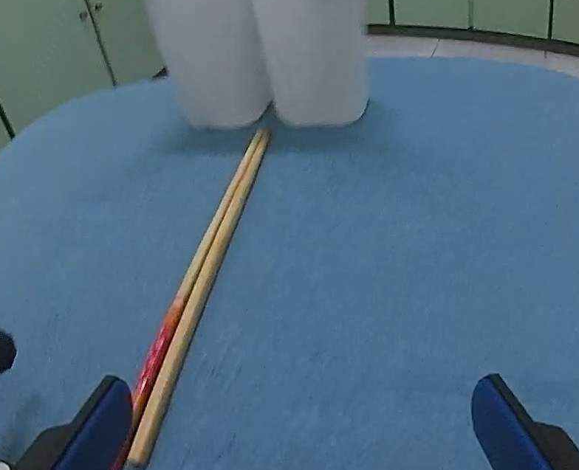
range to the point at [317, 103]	30 centimeters
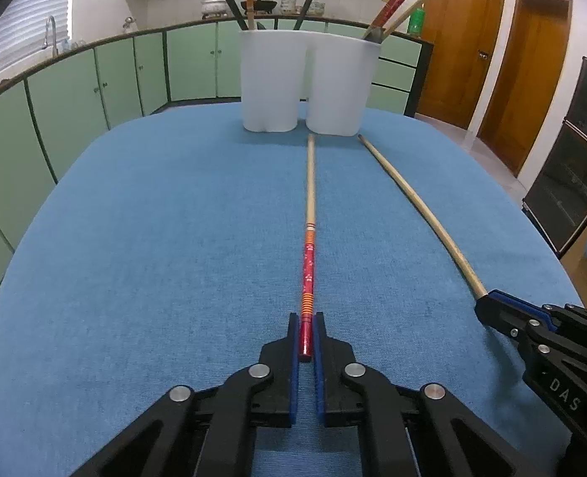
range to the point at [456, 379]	10 centimeters
